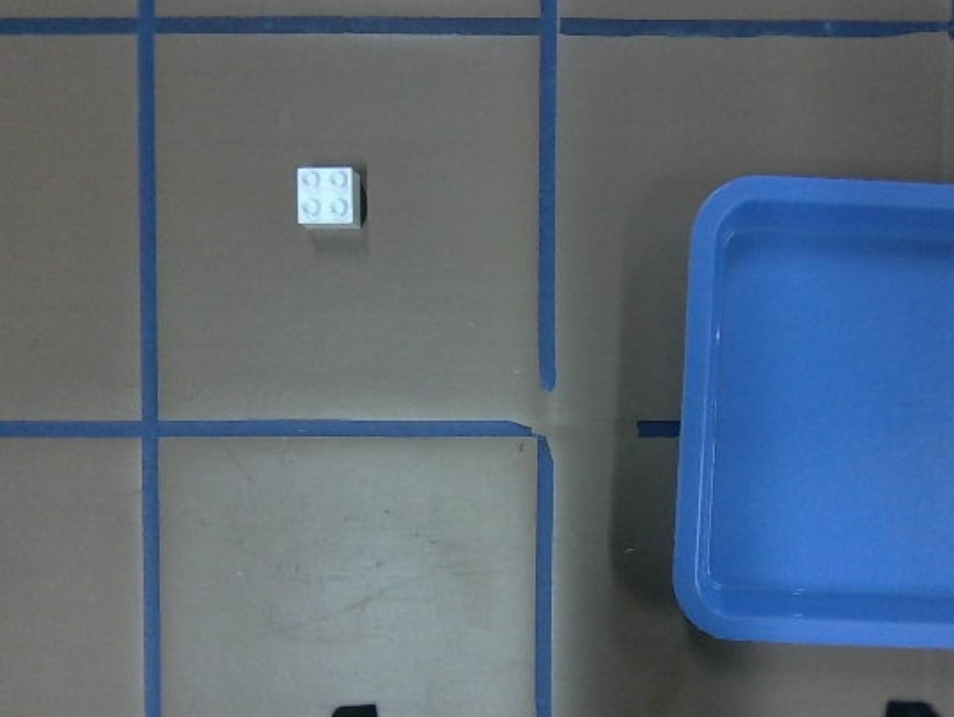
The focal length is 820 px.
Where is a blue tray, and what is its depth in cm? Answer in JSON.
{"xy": [908, 476], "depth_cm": 50.3}
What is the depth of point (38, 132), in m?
0.492
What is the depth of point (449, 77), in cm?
49.3
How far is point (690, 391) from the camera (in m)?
0.469
